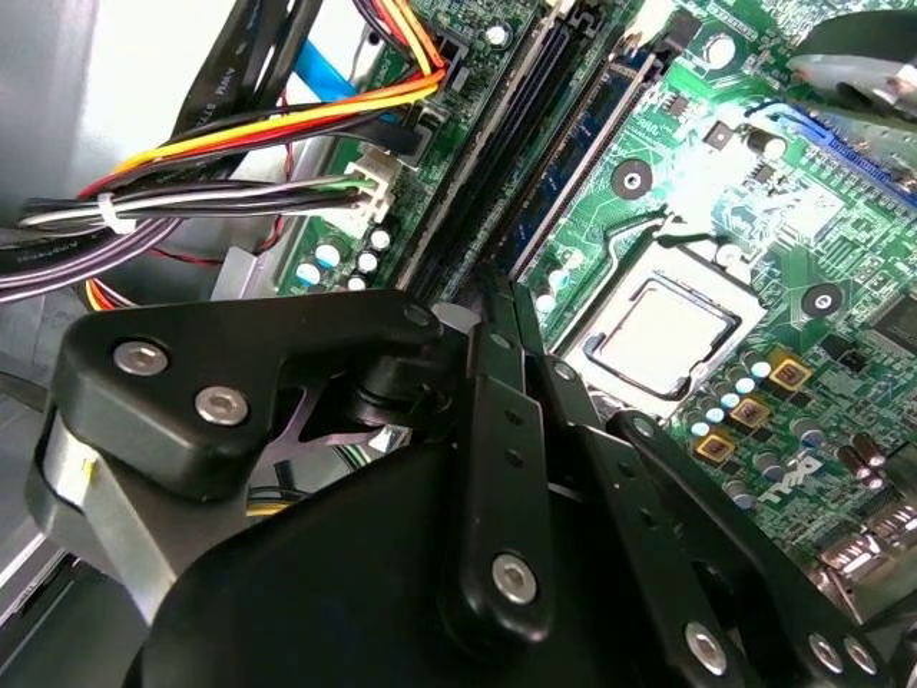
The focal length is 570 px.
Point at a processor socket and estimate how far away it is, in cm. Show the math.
Location: (664, 326)
Edge pixels: (609, 393), (712, 266)
Size in pixels = √((712 − 609)² + (393 − 266)²) = 164 px
Physical size ≈ 5.4 cm
Depth = focal length × physical size ÷ size in pixels = 570 × 5.4 ÷ 164 = 18.8 cm
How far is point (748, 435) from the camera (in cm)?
20.8
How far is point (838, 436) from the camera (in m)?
0.205
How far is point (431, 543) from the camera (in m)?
0.071
